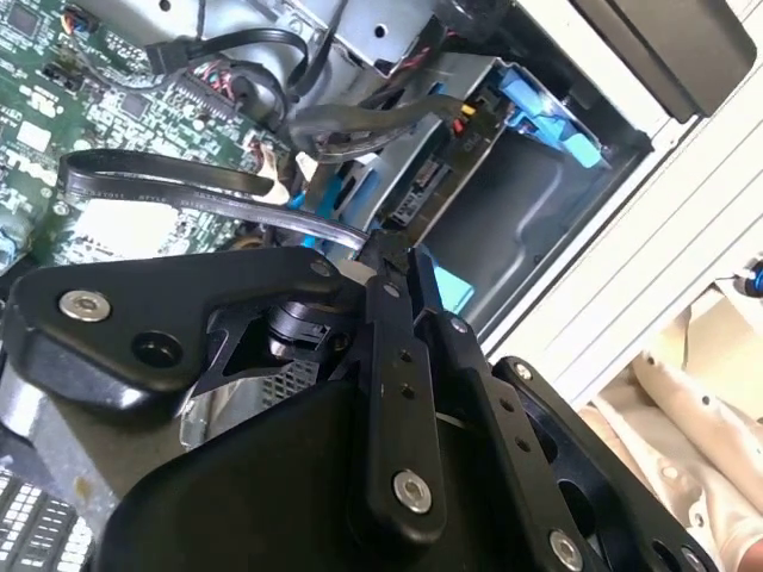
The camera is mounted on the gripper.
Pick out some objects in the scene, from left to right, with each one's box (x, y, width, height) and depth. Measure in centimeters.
green circuit board: [0, 0, 269, 273]; 25.5 cm
black cable connector: [144, 39, 53, 36]; 23.2 cm
blue plastic latch: [434, 266, 40, 47]; 19.9 cm
blue plastic latch: [500, 68, 102, 100]; 19.3 cm

